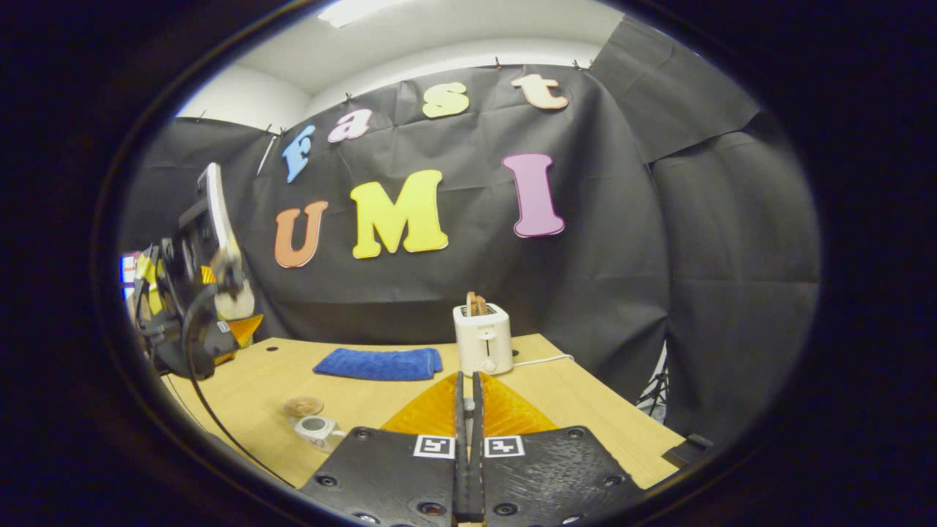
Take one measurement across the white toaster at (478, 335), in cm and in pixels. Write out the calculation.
True size ≈ 12.2 cm
Endpoints: (456, 338), (510, 333)
Size in pixels = sqrt((510 - 456)^2 + (338 - 333)^2) = 54 px
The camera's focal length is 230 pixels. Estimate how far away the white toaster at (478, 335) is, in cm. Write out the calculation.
Depth = focal length * true size / size in pixels = 230 * 12.2 / 54 = 52.0 cm
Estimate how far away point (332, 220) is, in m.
0.797
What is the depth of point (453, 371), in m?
0.547
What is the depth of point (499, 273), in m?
0.717
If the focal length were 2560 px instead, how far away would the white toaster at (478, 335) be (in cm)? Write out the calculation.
Depth = focal length * true size / size in pixels = 2560 * 12.2 / 54 = 578.4 cm
